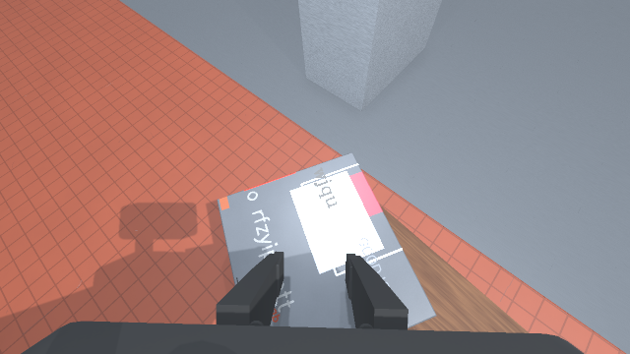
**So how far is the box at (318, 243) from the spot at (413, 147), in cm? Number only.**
103.3

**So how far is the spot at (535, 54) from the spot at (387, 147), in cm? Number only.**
95.7

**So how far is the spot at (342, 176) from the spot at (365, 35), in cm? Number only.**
85.2

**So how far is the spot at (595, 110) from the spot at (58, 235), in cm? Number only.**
177.6

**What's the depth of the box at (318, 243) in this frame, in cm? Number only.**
19.4

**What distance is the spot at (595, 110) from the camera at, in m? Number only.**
1.157

